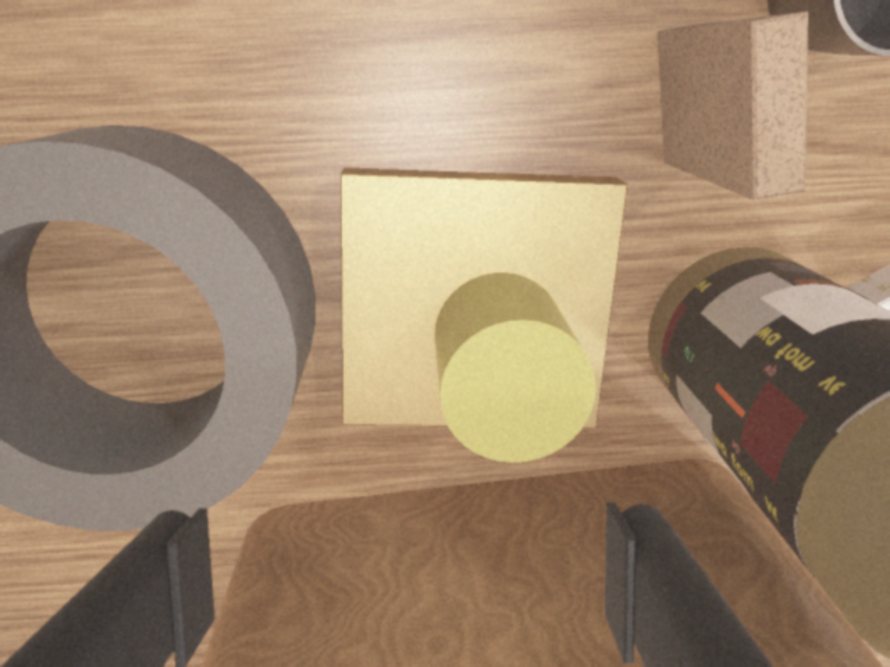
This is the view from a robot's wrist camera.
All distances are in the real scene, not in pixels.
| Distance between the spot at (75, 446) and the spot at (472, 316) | 12.9 cm |
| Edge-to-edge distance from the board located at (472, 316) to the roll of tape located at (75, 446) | 1.0 cm |
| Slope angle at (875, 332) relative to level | 90° |
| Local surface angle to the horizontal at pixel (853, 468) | 90° |
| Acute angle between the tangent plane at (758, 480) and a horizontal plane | 90° |
